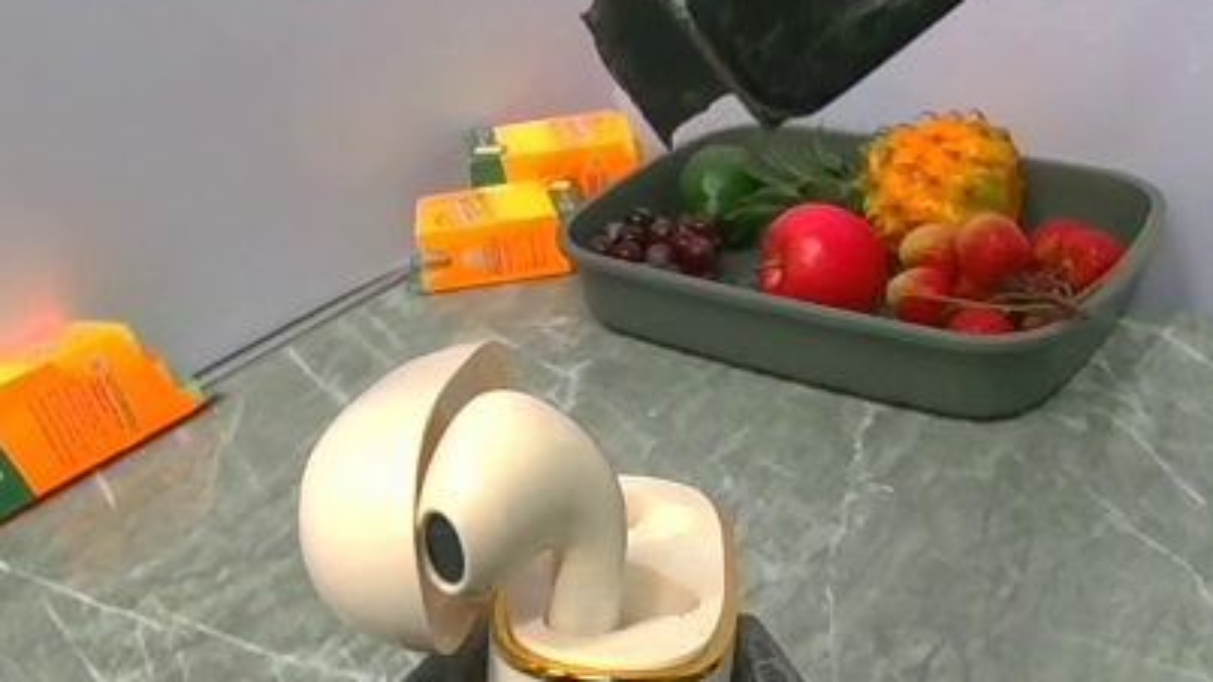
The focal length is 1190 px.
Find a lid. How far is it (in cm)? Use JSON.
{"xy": [369, 457], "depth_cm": 9.7}
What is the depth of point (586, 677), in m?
0.098
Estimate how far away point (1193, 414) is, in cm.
65.0
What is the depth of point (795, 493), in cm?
62.2
